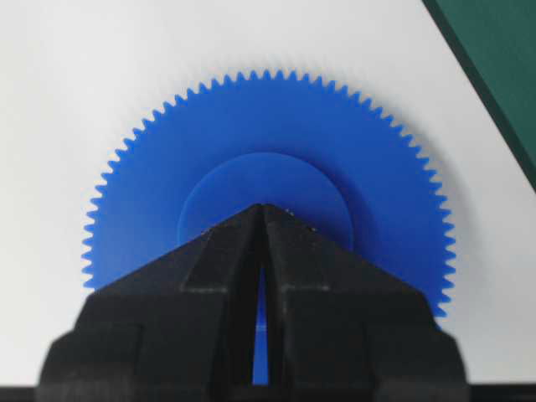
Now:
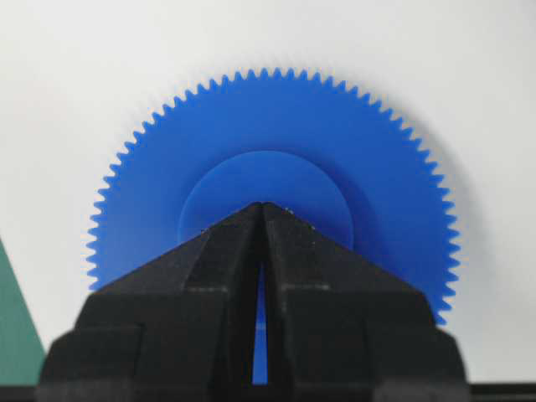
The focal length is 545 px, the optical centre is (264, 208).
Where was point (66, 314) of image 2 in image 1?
out of view
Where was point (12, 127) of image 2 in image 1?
out of view
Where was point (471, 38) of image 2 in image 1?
out of view
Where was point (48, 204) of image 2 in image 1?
out of view
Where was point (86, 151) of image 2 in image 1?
out of view
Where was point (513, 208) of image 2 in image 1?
out of view
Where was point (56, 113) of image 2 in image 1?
out of view
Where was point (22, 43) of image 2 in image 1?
out of view
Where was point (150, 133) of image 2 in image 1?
moved
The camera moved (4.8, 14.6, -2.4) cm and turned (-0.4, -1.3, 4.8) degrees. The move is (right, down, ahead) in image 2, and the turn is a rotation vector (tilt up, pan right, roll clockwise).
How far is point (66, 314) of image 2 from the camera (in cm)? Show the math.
Match in image 1: out of view, so can't triangulate
Depth ≈ 20.1 cm
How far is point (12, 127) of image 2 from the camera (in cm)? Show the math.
Match in image 1: out of view, so can't triangulate
Depth ≈ 21.7 cm
